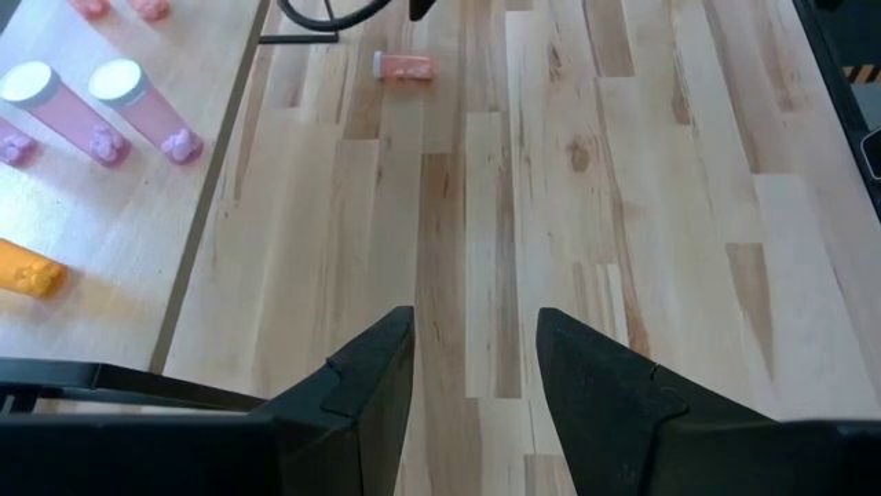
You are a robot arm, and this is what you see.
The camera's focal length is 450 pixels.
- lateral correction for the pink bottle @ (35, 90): left
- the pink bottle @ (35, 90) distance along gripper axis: 0.24 m
